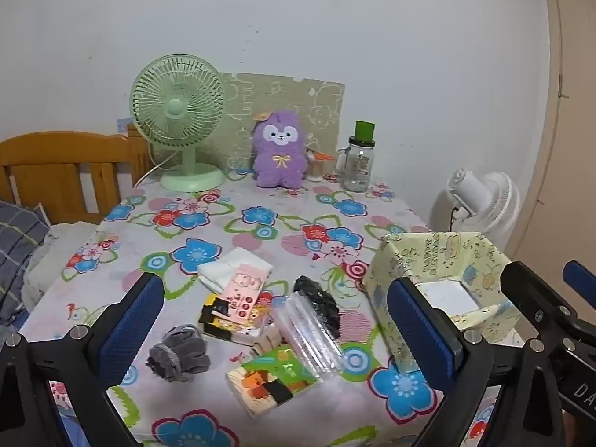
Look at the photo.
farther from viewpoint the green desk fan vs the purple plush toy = The purple plush toy.
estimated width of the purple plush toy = 5.2 inches.
